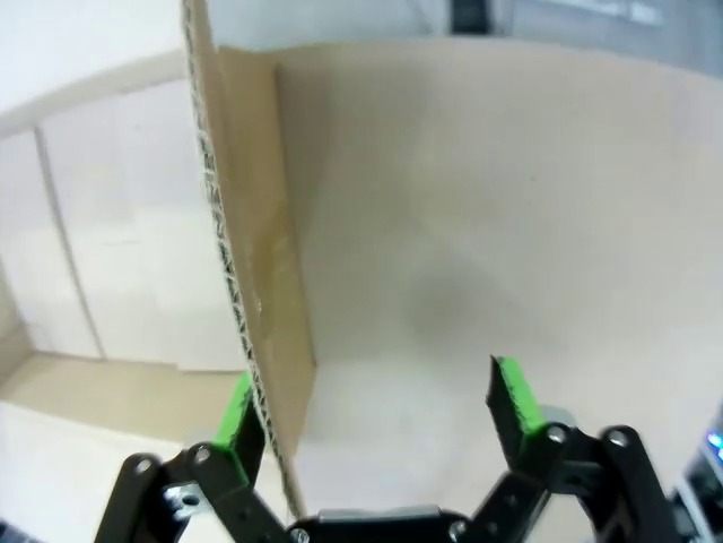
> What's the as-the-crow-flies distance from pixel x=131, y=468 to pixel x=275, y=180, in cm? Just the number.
20
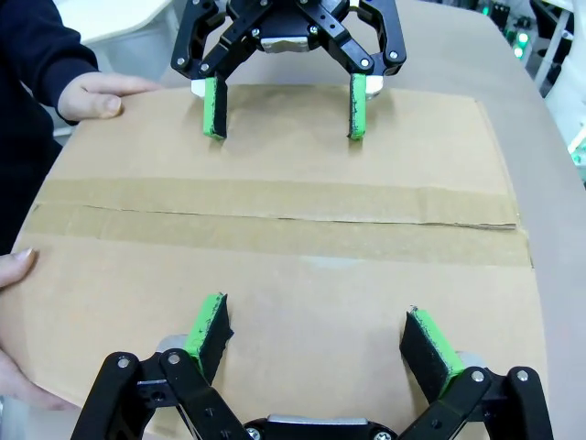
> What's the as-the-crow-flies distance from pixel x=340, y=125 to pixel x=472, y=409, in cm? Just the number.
18
